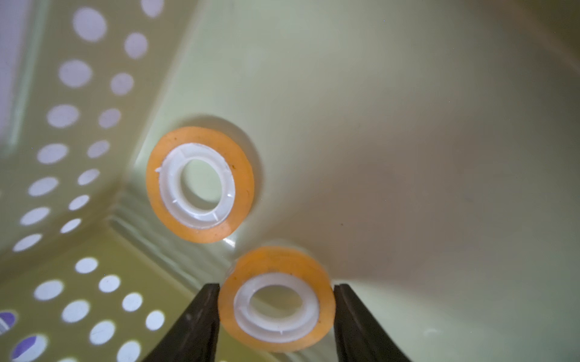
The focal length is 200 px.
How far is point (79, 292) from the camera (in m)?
0.101
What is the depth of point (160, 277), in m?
0.127
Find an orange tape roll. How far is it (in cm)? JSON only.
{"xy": [188, 144], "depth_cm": 9.7}
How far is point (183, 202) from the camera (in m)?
0.107
